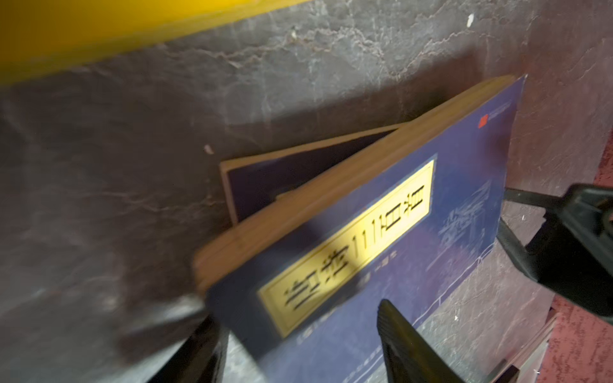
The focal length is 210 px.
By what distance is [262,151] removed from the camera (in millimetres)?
90

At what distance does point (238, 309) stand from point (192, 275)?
31 millimetres

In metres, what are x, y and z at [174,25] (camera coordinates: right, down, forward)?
(-0.039, -0.046, 0.064)

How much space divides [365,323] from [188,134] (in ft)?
0.37

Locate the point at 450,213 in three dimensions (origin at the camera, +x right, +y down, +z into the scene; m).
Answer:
(0.082, 0.012, 0.121)

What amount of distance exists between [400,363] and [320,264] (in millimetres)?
44

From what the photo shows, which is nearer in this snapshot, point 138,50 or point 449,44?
point 138,50

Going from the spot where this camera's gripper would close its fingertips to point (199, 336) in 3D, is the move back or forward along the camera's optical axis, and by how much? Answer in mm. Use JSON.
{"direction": "back", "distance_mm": 21}

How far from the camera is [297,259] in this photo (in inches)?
2.94

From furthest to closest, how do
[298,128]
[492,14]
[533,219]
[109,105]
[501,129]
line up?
[533,219], [492,14], [501,129], [298,128], [109,105]

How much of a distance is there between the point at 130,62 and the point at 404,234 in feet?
0.40

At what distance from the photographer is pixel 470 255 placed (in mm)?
152

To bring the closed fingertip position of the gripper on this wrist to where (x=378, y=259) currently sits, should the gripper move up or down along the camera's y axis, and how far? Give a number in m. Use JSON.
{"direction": "up", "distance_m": 0.021}

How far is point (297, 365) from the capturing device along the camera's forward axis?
0.09m

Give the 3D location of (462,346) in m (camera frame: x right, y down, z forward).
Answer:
(0.185, 0.171, 0.251)

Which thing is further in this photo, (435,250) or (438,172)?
(435,250)

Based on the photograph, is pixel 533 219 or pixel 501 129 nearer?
pixel 501 129

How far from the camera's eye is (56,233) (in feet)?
0.21

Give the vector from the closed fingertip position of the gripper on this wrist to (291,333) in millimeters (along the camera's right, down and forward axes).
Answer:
(-4, 2, -10)

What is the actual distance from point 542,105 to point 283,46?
27.1 centimetres

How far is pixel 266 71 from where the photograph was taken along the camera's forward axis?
8.4 cm

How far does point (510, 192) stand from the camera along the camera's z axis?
0.565ft

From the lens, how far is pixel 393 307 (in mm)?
86

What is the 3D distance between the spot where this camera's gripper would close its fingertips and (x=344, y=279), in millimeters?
24

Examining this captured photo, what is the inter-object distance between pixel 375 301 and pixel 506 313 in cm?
33.6

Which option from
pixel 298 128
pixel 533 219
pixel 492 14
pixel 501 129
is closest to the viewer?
pixel 298 128

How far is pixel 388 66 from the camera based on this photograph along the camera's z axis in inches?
4.38
